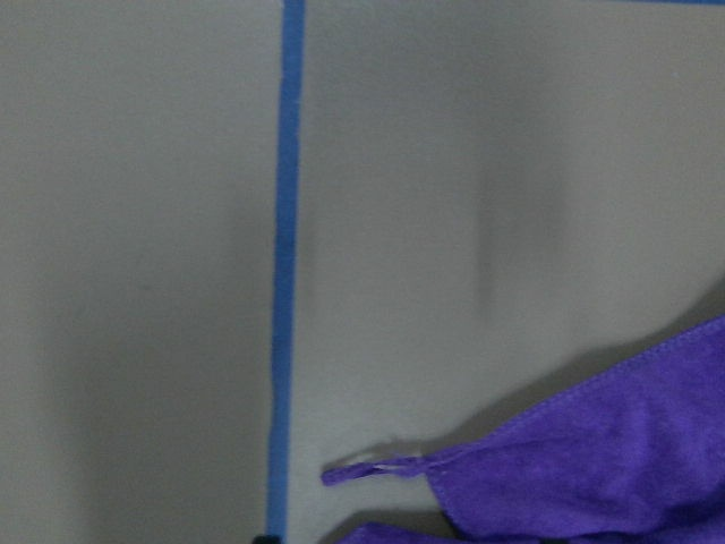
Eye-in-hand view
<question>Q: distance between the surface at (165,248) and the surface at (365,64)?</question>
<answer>Estimated: 0.125 m.</answer>
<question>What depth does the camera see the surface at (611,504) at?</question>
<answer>0.248 m or so.</answer>
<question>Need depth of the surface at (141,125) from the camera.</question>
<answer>Somewhere near 0.238 m.</answer>
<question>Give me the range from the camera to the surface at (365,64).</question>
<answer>Somewhere near 0.237 m.</answer>
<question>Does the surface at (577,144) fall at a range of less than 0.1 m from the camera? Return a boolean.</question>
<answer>False</answer>
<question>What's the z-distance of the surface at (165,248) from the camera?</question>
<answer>The depth is 0.244 m.</answer>
